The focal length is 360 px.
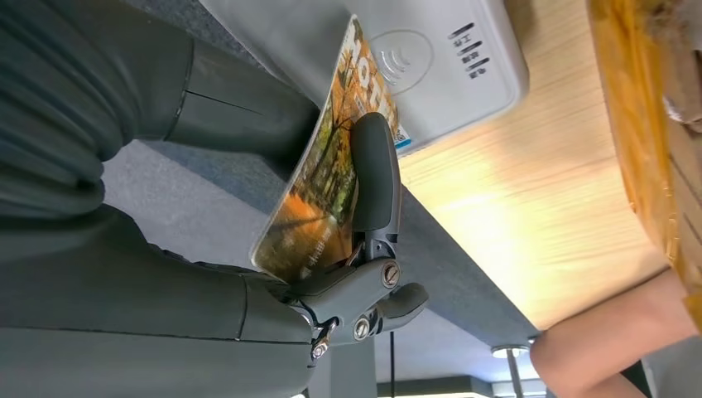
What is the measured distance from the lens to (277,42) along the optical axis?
0.429 ft

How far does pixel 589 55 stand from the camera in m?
0.15

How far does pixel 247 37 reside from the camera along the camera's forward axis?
0.13m

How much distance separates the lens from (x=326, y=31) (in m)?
0.13

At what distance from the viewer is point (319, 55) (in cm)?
13.5

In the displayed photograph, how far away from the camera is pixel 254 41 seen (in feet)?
0.43
